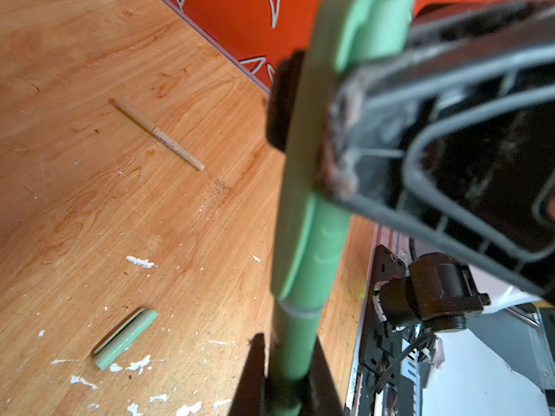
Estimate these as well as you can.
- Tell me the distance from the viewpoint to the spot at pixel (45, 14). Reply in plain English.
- Estimated at 0.355 metres.
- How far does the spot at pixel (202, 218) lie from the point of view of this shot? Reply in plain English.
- Somewhere near 0.355 metres.
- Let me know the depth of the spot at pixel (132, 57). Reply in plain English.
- It's roughly 0.401 metres from the lens.
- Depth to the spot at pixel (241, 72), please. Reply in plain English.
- 0.516 metres, roughly.
